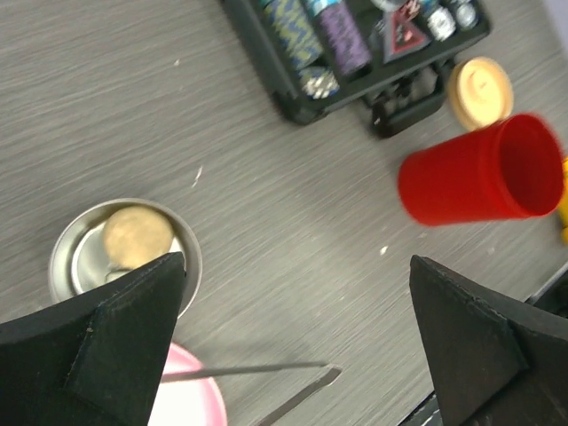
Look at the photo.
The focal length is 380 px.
<question>right shift needed to reach the small steel bowl at (x=82, y=268)?</question>
<answer>no</answer>
<question>How far is it, along the gripper's heading, from the fingertips to the small steel bowl at (x=82, y=268)? Answer in a sentence.</question>
<answer>That'd be 10.2 centimetres.</answer>
<question>Which way is the pink plate at (x=188, y=404) from the fingertips, left or right, and how far? Tell me briefly.</question>
<answer>10.8 centimetres to the left, roughly.</answer>
<question>Along the approach axis only, how far from the fingertips to the pink plate at (x=188, y=404)? Tell me briefly.</question>
<answer>Roughly 1.5 centimetres ahead of the tips.</answer>
